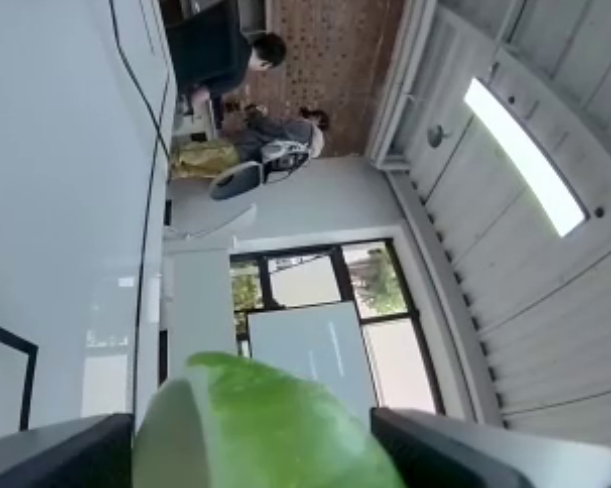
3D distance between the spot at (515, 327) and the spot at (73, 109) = 282.7cm.
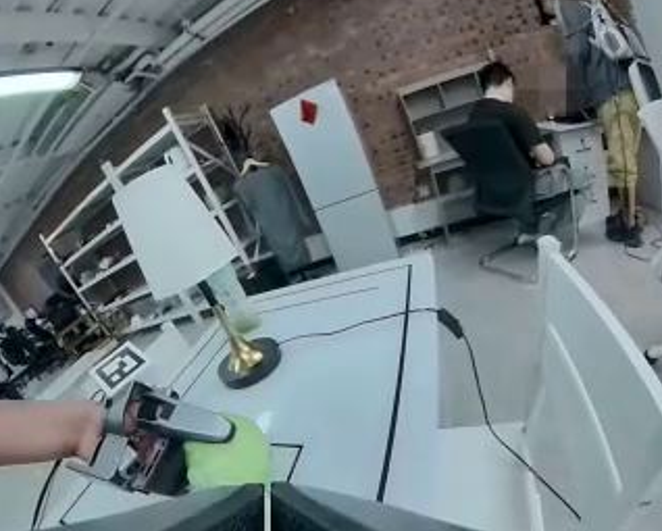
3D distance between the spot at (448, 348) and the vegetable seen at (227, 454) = 155.0cm.
